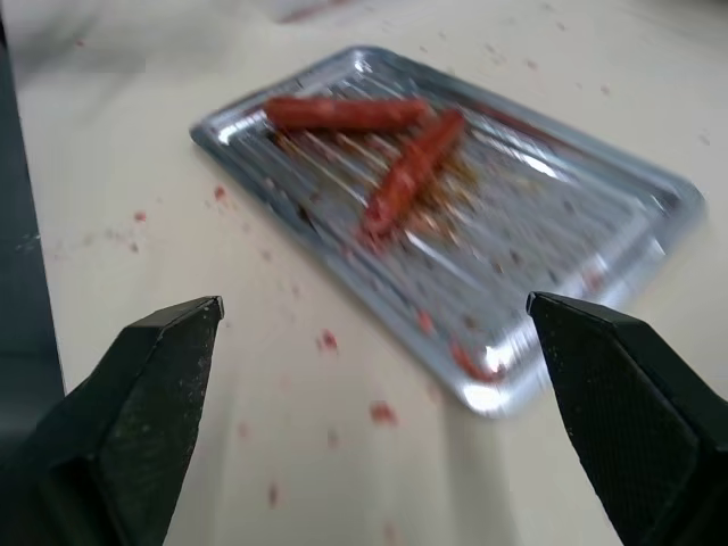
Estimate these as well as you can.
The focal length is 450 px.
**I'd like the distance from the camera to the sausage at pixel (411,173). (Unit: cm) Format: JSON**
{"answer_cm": 20.9}

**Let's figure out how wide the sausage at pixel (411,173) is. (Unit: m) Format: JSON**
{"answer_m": 0.018}

